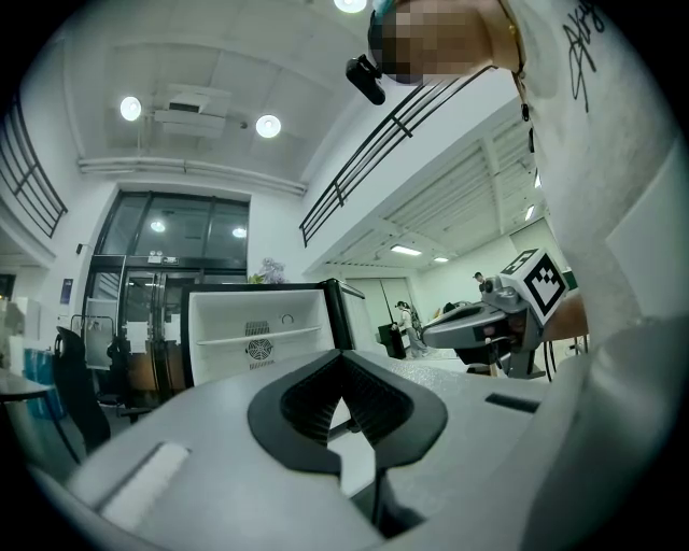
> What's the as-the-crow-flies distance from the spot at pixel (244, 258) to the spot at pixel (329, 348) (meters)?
3.507
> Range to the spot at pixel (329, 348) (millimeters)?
476
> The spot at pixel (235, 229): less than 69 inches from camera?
no
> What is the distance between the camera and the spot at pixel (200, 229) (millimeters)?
2804
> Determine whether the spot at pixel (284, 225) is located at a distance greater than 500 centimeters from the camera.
no
